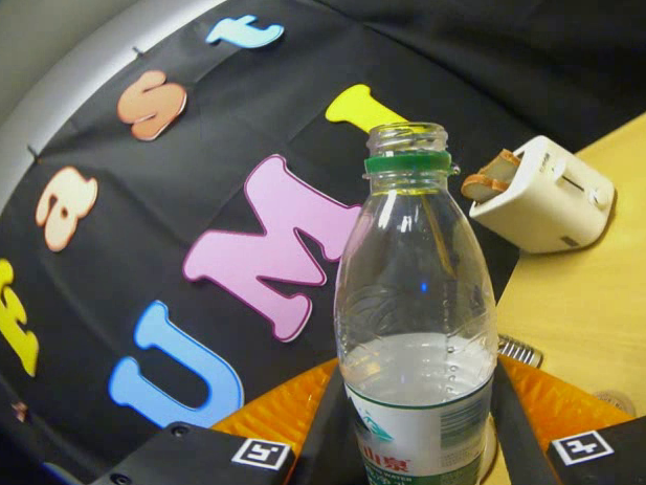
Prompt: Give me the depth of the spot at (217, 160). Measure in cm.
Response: Looks like 75.6 cm.

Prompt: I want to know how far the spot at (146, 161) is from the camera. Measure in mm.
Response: 762 mm from the camera.

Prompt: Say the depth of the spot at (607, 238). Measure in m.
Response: It's roughly 0.385 m from the lens.

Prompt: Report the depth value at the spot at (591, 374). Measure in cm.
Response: Its depth is about 27.4 cm.

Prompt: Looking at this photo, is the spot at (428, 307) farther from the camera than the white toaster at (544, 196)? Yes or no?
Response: no

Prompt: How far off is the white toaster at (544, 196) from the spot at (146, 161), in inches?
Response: Close to 33.8 in.

